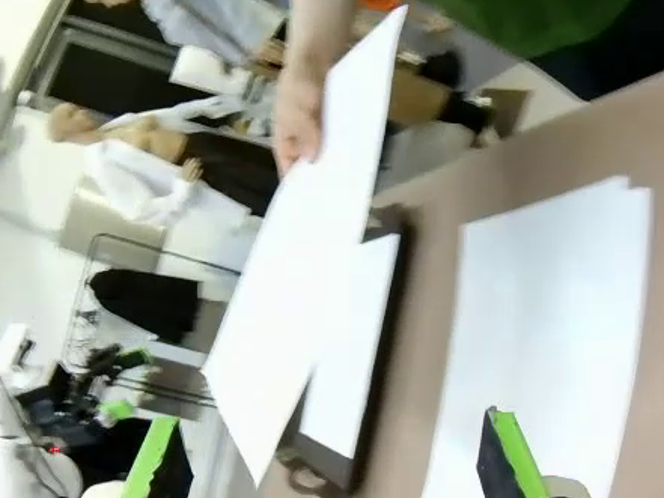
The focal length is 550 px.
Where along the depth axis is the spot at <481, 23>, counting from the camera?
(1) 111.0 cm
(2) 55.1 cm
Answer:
2
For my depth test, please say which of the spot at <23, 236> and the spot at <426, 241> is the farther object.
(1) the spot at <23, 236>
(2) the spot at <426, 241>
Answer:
1
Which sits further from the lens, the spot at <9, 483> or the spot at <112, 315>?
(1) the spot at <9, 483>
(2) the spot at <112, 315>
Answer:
2
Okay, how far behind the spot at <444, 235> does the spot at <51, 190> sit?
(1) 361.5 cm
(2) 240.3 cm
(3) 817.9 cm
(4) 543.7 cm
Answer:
1
